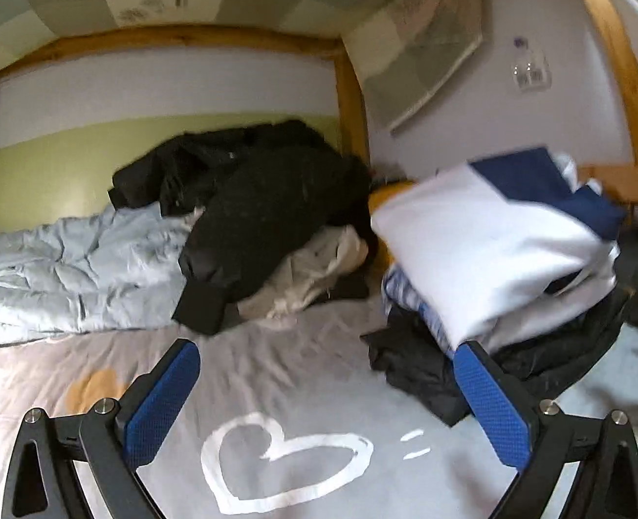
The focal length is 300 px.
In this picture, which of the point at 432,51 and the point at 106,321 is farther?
the point at 432,51

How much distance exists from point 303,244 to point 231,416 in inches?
16.15

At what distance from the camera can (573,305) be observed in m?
0.193

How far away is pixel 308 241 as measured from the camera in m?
0.638

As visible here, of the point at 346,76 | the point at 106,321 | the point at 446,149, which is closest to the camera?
the point at 106,321

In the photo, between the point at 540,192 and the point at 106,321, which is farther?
the point at 106,321

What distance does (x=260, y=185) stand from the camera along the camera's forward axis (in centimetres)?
60.0

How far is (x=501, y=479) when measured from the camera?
0.424ft

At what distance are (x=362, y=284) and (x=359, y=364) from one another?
0.316 meters

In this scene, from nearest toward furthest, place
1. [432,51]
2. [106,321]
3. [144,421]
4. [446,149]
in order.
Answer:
[144,421]
[106,321]
[432,51]
[446,149]

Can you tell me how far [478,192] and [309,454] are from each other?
26.4cm

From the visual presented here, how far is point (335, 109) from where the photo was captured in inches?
44.34

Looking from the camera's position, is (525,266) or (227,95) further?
(227,95)

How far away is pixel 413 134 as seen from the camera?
934 mm

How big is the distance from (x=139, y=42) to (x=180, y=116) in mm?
349

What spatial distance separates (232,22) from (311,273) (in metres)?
0.903

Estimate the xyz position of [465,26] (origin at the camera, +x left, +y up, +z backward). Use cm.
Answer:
(-39.1, 62.5, -55.3)

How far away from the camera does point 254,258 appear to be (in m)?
0.523

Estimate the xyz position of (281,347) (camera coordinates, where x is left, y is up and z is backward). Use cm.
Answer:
(5.2, -12.4, -40.9)

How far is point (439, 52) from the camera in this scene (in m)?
0.652

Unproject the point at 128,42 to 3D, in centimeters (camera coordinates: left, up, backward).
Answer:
(66.4, 74.5, -67.6)

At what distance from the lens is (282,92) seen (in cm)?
101.3

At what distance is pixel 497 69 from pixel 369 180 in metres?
0.514
